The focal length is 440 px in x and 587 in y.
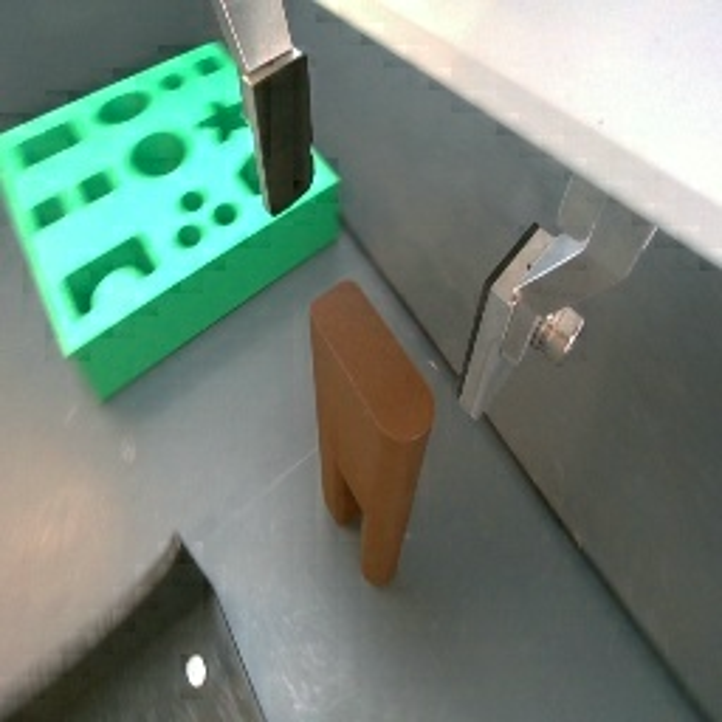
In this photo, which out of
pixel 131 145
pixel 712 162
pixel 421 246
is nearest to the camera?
pixel 712 162

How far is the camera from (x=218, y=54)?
0.467 metres

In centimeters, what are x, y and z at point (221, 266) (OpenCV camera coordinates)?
(-10.2, -5.5, 34.2)

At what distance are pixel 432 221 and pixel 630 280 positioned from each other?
146 millimetres

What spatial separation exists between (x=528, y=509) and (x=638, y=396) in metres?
0.088

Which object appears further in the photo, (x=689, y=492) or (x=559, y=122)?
(x=689, y=492)

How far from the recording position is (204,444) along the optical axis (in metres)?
0.321

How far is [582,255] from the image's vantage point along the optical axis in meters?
0.096

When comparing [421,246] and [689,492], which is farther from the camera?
[421,246]

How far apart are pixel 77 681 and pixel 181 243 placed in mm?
233

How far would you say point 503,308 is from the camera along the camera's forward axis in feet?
0.378

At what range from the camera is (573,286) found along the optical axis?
0.102 meters

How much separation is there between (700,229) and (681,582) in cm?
25.4

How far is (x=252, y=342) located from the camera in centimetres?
36.2

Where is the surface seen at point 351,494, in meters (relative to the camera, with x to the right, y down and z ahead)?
(-0.001, 0.063, 0.274)

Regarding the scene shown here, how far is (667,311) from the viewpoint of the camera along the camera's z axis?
0.846 ft

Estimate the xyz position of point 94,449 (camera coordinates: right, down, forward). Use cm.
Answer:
(-18.8, 4.9, 31.8)

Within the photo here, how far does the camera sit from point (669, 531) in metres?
0.254

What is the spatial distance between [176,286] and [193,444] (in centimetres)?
8.8

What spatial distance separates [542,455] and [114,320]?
30.6 centimetres

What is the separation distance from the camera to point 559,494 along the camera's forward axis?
0.960 ft

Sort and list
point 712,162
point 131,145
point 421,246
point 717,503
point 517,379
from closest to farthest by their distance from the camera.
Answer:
1. point 712,162
2. point 717,503
3. point 517,379
4. point 421,246
5. point 131,145
